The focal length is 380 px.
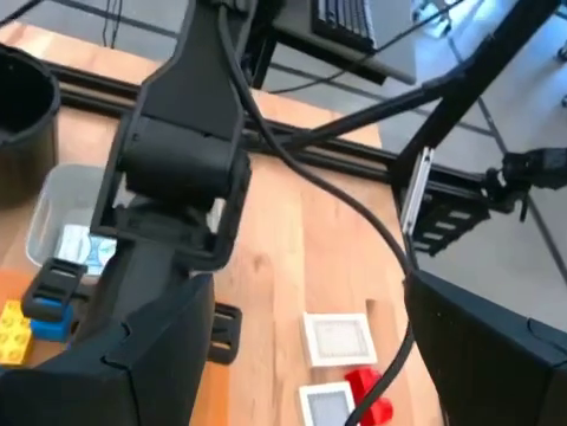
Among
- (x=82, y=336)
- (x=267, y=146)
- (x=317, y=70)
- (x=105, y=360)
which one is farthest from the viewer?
(x=317, y=70)

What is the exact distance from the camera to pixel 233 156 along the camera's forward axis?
221mm

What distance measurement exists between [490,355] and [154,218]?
191 millimetres

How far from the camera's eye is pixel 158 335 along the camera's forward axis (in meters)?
0.068

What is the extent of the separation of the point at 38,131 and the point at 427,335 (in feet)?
1.412

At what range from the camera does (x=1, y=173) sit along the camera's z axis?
1.290 feet

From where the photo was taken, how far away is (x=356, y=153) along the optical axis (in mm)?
744

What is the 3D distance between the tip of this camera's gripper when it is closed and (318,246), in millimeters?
487

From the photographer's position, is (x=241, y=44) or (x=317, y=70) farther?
(x=317, y=70)

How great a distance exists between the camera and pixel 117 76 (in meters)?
0.661

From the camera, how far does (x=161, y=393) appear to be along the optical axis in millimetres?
70

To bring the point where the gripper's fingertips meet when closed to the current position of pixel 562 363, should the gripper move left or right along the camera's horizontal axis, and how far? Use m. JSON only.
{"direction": "right", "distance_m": 0.035}

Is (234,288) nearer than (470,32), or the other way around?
(234,288)

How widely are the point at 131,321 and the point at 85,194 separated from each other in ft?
1.511

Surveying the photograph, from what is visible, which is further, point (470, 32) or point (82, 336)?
point (470, 32)

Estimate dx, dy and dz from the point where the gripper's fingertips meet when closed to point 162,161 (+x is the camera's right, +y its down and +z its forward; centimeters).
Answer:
(-7.4, -4.9, 10.0)

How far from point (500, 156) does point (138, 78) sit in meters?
2.710

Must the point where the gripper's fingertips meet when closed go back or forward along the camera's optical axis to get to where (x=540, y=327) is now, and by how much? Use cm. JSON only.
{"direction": "back", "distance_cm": 3.9}

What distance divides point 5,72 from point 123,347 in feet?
1.769

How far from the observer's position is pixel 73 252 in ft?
1.434

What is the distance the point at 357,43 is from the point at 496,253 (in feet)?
5.489

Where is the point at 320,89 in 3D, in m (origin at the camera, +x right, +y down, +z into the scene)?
(0.235, -0.785, 2.451)

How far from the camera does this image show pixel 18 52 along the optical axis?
0.446 meters

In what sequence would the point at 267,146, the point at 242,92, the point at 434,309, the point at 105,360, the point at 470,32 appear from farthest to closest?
the point at 470,32
the point at 267,146
the point at 242,92
the point at 434,309
the point at 105,360

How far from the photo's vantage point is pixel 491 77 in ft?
1.819

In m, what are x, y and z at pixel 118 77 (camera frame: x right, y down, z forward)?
(-0.289, -0.237, 0.662)

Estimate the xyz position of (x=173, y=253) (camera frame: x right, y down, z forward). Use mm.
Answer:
(-64, 23, 219)
